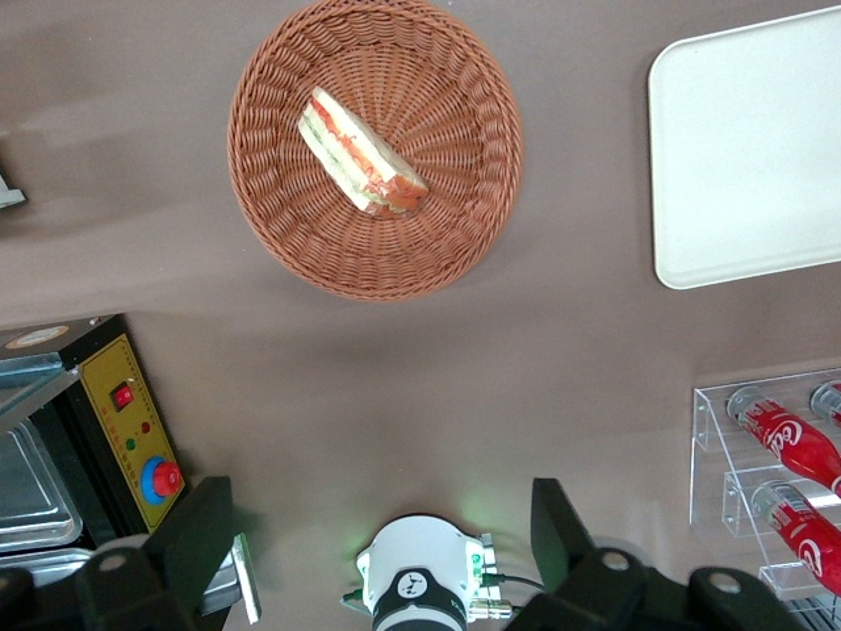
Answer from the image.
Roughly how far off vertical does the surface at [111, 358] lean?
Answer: 3 deg
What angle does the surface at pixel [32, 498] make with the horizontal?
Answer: 5 deg
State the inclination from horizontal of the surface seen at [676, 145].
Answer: 0 deg
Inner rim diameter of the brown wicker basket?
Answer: 0.27m
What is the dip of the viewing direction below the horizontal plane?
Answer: 69 deg
